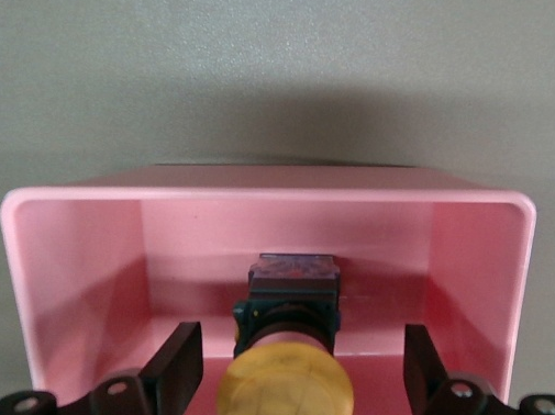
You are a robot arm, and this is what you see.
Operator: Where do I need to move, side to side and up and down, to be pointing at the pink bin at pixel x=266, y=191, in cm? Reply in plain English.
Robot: Roughly 0.8 centimeters to the left and 6.4 centimeters up.
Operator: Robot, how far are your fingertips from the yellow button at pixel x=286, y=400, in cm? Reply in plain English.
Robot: My estimate: 5.0 centimeters.
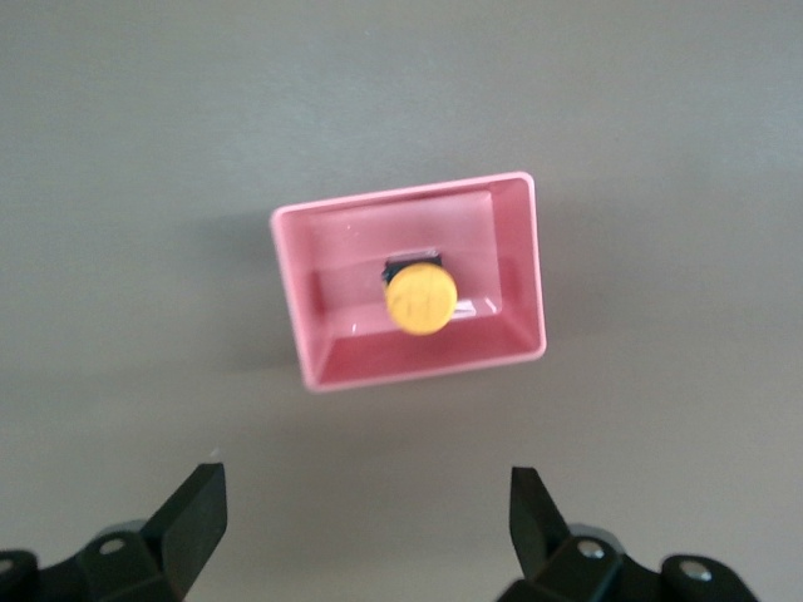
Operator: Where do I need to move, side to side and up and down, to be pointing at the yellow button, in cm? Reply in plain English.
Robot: Roughly 1.9 centimeters to the right and 4.9 centimeters up.
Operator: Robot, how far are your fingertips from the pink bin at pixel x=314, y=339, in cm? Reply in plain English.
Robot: My estimate: 15.5 centimeters.
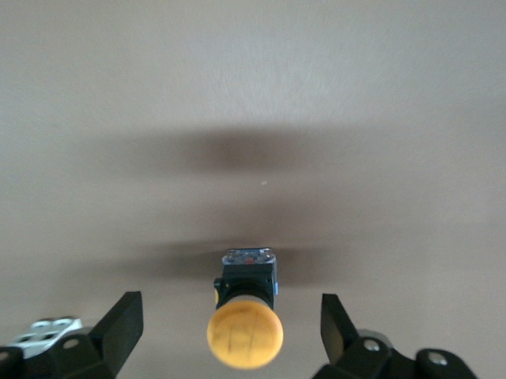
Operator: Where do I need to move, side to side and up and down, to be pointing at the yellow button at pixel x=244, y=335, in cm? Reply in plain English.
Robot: Roughly 0.6 centimeters to the right and 0.9 centimeters down.
